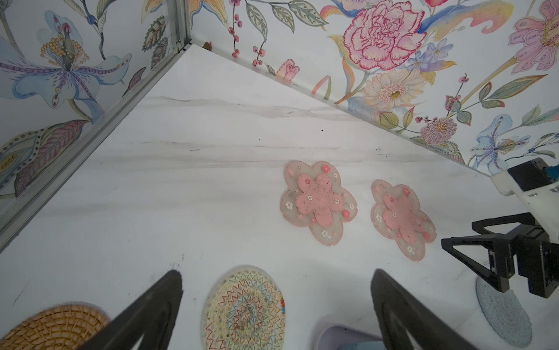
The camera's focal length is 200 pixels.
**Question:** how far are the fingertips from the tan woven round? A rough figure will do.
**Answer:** 26cm.

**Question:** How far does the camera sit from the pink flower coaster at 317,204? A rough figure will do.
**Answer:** 36cm.

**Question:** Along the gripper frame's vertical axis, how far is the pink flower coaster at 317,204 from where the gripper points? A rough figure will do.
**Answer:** 12cm down.

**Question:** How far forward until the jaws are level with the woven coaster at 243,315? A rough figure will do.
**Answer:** 8cm.

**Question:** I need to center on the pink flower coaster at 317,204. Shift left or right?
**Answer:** Right.

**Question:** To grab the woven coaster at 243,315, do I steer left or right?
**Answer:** Left.

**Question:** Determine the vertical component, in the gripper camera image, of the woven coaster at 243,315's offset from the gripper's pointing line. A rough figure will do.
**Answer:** 18cm down.

